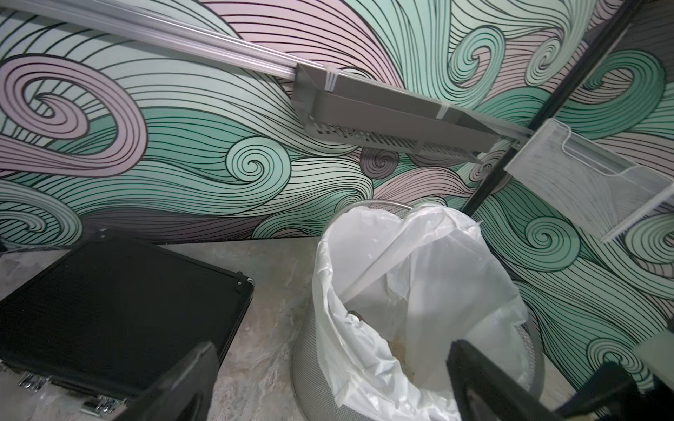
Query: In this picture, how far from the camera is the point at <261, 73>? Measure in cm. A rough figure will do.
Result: Roughly 41 cm.
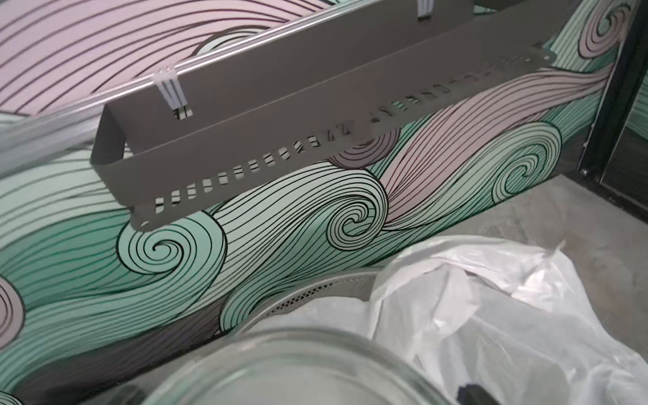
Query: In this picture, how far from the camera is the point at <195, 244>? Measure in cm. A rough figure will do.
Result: Roughly 48 cm.
